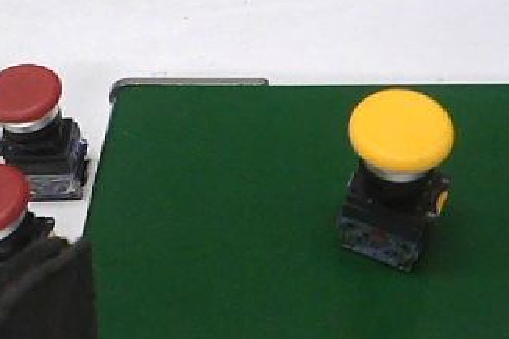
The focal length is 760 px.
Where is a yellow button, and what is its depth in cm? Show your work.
Pixel: (400, 128)
Opposite edges: (350, 131), (453, 131)
Apparent span = 453 - 350 = 103 px
Actual span: about 3.7 cm
Depth = focal length * actual span / apparent span = 760 * 3.7 / 103 = 27.3 cm
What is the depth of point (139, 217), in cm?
33.7
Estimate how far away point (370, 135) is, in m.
0.274
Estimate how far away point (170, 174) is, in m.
0.353
